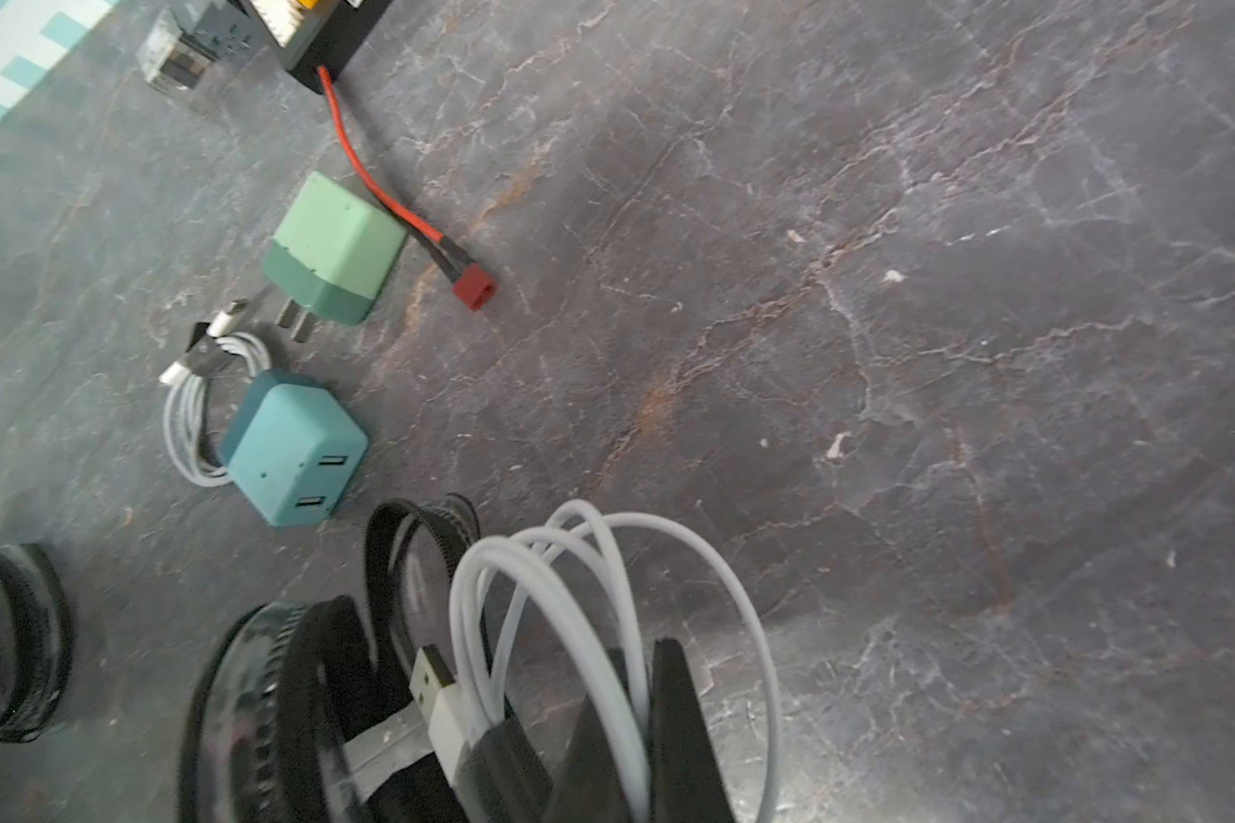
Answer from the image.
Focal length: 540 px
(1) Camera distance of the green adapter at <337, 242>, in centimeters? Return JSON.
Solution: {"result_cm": 20.5}
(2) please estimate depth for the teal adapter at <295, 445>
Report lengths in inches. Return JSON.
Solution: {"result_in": 7.8}
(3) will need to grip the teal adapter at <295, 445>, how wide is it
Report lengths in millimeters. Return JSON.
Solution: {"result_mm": 48}
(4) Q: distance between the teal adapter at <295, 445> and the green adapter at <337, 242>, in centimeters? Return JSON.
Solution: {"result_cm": 7.3}
